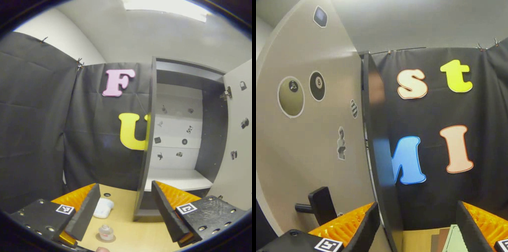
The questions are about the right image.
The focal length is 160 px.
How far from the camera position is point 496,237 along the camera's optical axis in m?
0.054

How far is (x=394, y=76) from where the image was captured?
1018mm

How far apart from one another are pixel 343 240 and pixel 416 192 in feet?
2.856

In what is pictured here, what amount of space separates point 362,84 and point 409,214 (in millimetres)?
867

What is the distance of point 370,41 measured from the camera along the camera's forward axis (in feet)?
3.999

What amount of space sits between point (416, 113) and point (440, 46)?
2.429 ft

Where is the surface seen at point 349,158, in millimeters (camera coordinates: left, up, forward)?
(69, -75, 322)

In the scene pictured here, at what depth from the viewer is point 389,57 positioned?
3.501ft

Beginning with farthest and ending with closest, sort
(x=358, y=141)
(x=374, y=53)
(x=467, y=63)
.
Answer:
(x=374, y=53)
(x=467, y=63)
(x=358, y=141)

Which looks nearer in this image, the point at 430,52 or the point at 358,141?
the point at 358,141

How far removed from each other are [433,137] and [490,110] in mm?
423

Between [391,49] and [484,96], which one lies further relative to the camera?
[391,49]

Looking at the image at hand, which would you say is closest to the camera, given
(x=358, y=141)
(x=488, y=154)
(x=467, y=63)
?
(x=358, y=141)

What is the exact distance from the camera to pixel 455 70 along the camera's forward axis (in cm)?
95.9

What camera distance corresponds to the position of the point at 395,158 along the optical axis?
34.78 inches

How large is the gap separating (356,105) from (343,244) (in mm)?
381

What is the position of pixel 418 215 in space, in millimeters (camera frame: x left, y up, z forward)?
(-202, -628, 813)

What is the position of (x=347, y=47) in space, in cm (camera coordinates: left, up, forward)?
(10.5, 23.7, 37.5)

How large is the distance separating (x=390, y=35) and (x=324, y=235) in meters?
1.480

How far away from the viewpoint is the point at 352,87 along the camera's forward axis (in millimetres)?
407

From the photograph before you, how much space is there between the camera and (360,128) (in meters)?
0.426

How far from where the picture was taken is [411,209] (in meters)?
0.826

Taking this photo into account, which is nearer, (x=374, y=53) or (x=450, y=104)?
(x=450, y=104)
